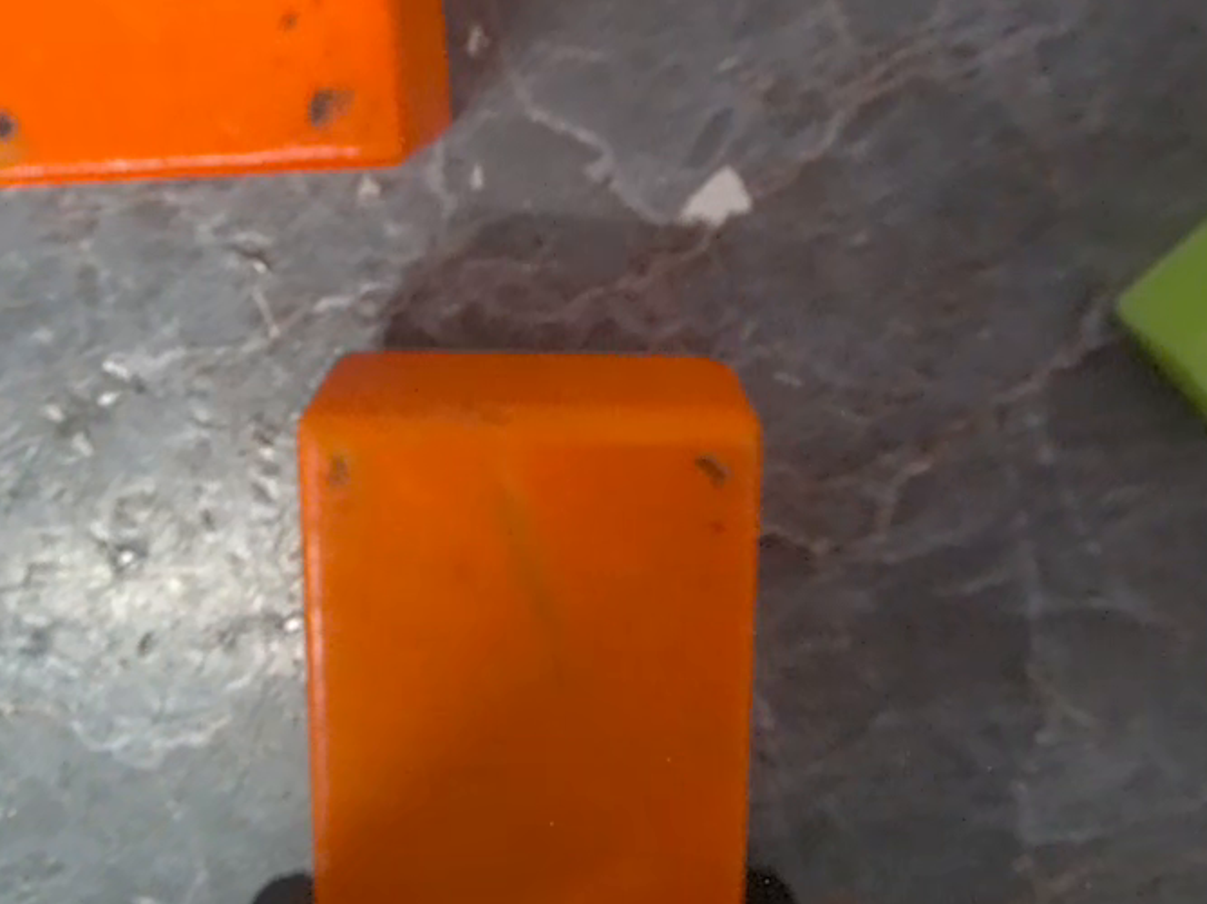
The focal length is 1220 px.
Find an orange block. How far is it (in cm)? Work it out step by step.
Location: (522, 494)
Edge pixels: (317, 878), (742, 878)
Size in pixels = 742 - 317 = 425 px
True size ≈ 2.9 cm
Depth = focal length × true size / size in pixels = 1220 × 2.9 / 425 = 8.3 cm
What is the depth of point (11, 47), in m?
0.077
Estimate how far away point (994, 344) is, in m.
0.086
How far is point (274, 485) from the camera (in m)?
0.097
